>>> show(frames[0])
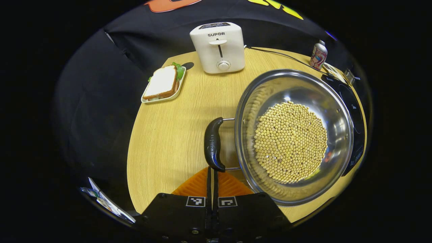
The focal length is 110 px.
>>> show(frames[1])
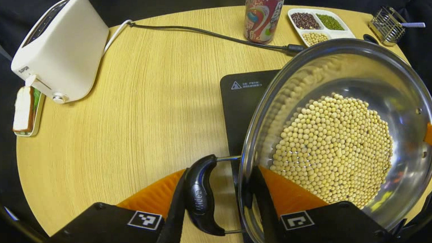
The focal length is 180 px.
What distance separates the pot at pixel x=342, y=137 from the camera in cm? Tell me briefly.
17.6 cm or so.
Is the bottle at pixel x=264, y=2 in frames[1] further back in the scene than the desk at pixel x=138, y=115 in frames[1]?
nope
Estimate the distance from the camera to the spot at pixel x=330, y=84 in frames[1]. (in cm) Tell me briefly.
About 18.0 cm.
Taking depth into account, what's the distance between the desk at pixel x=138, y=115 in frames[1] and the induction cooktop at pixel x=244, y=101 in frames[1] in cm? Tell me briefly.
About 16.5 cm.
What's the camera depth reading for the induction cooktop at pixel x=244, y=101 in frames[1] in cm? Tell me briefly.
23.9 cm from the camera.
